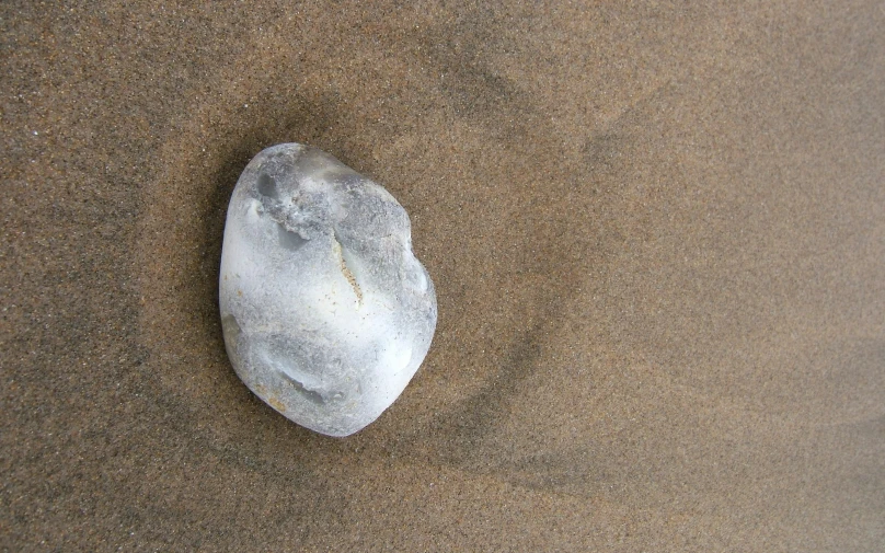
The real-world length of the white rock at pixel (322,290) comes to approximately 0.084 m.
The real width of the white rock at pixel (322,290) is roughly 0.059 m.
